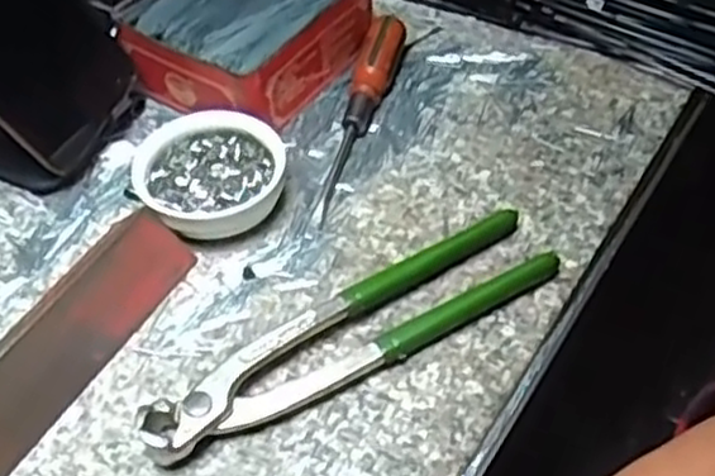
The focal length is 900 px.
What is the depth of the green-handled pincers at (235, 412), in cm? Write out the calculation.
Opposite edges: (157, 464), (551, 252)
Actual span across the line of sight ≈ 19.6 cm
Span in the image = √((551 − 157)² + (464 − 252)²) = 447 px
Depth = focal length × actual span / span in the image = 900 × 19.6 / 447 = 39.5 cm
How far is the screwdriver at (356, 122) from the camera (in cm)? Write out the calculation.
Opposite edges: (397, 18), (320, 225)
Actual span across the line of sight ≈ 11.9 cm
Span in the image = √((397 − 320)² + (225 − 18)²) = 221 px
Depth = focal length × actual span / span in the image = 900 × 11.9 / 221 = 48.5 cm
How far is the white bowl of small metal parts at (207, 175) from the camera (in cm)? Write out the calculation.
Opposite edges: (130, 174), (285, 174)
Actual span across the line of sight ≈ 7.7 cm
Span in the image = 285 − 130 = 155 px
Depth = focal length × actual span / span in the image = 900 × 7.7 / 155 = 44.7 cm
